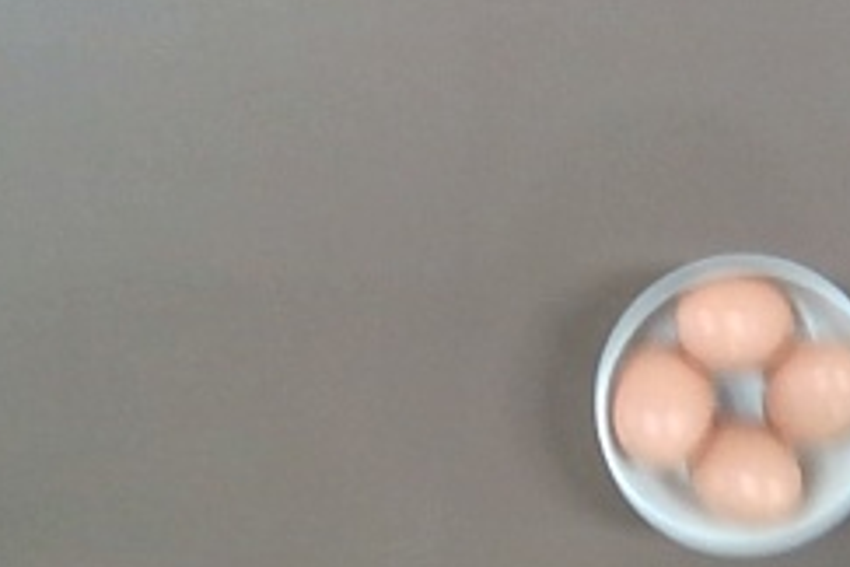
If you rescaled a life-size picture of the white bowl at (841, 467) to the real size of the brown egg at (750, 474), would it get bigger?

No

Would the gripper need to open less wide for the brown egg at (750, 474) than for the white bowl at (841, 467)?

Yes

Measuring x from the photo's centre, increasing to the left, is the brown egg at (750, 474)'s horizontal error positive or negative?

Negative

